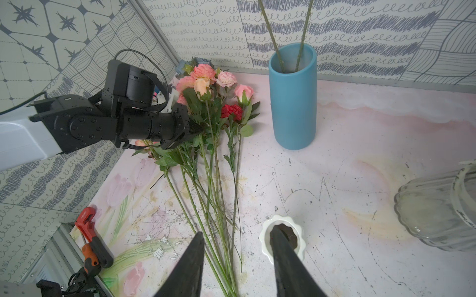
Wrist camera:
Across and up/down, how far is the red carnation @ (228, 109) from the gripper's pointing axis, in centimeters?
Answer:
Shift 2.2 centimeters to the left and 3.5 centimeters down.
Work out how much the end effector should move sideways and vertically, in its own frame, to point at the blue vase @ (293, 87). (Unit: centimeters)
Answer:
The sideways and vertical offset from the gripper's axis to the blue vase @ (293, 87) is 8.7 centimeters to the right and 4.8 centimeters up.
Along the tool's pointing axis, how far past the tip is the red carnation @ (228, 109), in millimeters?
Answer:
Roughly 389 millimeters ahead of the tips.
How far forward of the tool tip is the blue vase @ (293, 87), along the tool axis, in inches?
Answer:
About 8.1 inches, forward only.
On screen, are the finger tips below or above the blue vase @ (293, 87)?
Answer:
The finger tips appear below the blue vase @ (293, 87) in the picture.
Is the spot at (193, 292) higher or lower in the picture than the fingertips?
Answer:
In the picture, the spot at (193, 292) appears lower than the fingertips.
